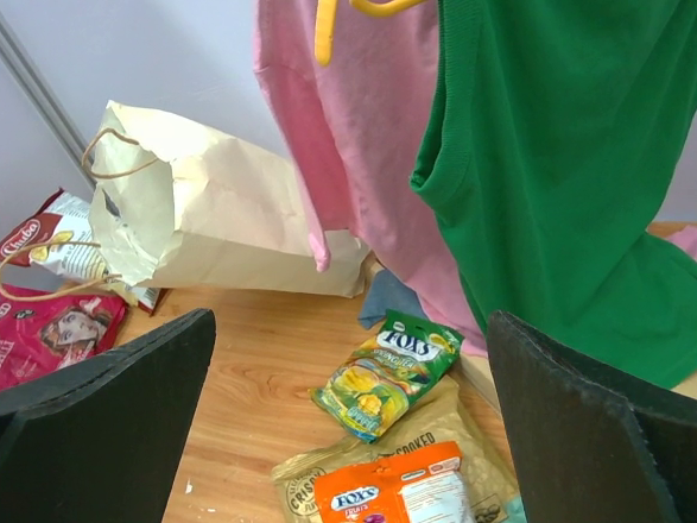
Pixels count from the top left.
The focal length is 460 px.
In the wrist camera image, does the bag at 196,207 need to be moved right or left to be at the orange packet at 397,502?
(A) right
(B) left

A

Looking at this image, would you say the tan packet at 438,418 sits more than 20 cm from the gripper's fingertips in a direct line?
(A) Yes
(B) No

A

To reach the green packet at 388,373, which way would the bag at 196,207 need to slide across the image, right or left?
(A) right
(B) left

A

For moving the green packet at 388,373 to the orange packet at 397,502, state the direction in the image: up or down.
(A) up
(B) down

B

